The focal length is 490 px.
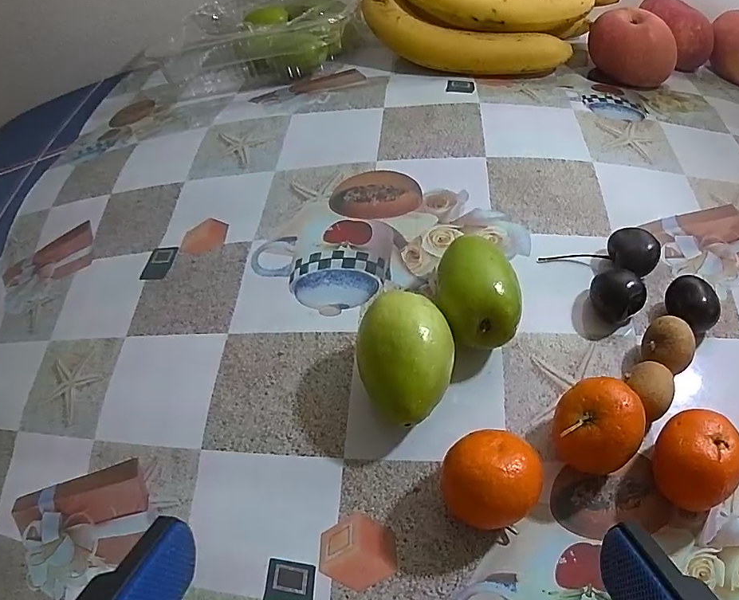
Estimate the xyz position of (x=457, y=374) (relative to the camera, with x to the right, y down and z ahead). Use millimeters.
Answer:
(38, 32, 210)

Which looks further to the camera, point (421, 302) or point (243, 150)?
point (243, 150)

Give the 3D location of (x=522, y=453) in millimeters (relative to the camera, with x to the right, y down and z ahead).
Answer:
(53, 52, 157)

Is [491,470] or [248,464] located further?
[248,464]

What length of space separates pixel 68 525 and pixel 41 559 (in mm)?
26

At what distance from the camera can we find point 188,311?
0.255 metres

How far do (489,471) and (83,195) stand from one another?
14.06 inches

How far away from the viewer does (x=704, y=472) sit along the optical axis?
13.8 cm

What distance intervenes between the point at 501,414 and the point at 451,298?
0.053m

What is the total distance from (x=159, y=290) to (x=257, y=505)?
5.67 inches

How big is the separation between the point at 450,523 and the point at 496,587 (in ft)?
0.102

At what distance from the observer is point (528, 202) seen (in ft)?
0.868

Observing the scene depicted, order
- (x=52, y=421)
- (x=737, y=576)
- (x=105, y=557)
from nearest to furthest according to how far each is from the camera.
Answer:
1. (x=737, y=576)
2. (x=105, y=557)
3. (x=52, y=421)

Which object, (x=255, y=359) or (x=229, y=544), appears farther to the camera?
(x=255, y=359)

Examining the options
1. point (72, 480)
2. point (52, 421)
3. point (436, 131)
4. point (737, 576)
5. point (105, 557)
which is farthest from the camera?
point (436, 131)

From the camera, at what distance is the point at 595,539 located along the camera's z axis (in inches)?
6.19

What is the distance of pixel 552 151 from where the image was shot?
28.4 cm

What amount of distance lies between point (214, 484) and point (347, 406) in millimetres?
68

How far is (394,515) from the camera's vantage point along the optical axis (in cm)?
17.7

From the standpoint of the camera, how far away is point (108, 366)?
243 millimetres

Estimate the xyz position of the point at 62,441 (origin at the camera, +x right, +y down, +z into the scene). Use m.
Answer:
(-0.168, 0.069, 0.219)

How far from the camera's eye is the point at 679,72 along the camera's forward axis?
35.4cm

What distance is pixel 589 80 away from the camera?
1.118 feet
